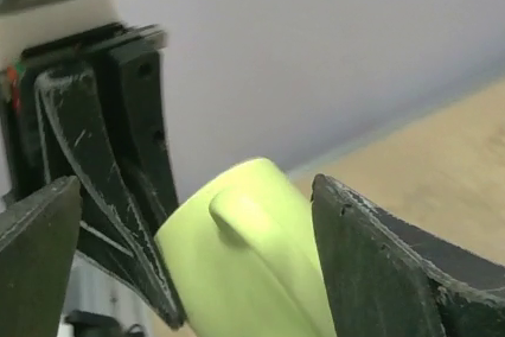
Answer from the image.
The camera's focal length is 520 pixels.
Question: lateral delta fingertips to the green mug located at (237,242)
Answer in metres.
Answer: right 0.018 metres

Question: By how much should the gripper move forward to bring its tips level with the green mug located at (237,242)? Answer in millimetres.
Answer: 22 millimetres

